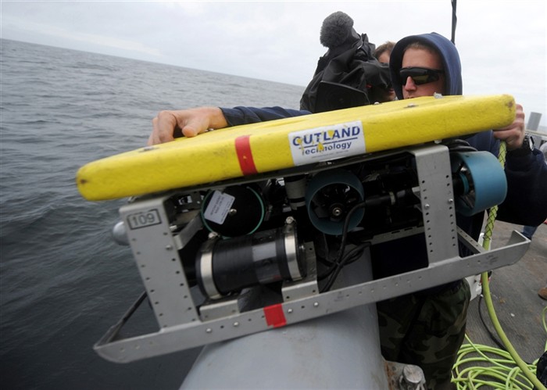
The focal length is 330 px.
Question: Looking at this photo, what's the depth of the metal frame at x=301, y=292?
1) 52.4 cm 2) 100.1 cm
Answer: 1) 52.4 cm

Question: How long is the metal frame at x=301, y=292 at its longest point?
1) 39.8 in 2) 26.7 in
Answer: 2) 26.7 in

